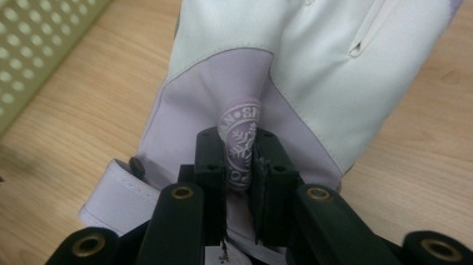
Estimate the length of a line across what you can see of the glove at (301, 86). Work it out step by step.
Real size: about 9.4 cm
Edge pixels: (181, 8), (374, 133)
Size in the image = sqrt((374 - 181)^2 + (133 - 8)^2) = 230 px
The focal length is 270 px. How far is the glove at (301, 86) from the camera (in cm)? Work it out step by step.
Distance from the camera = focal length * real size / size in the image = 270 * 9.4 / 230 = 11.0 cm
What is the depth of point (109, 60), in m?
0.28
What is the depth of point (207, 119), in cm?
10.8
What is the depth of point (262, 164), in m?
0.08
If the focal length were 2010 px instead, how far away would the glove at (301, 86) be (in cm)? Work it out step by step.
Distance from the camera = focal length * real size / size in the image = 2010 * 9.4 / 230 = 82.1 cm
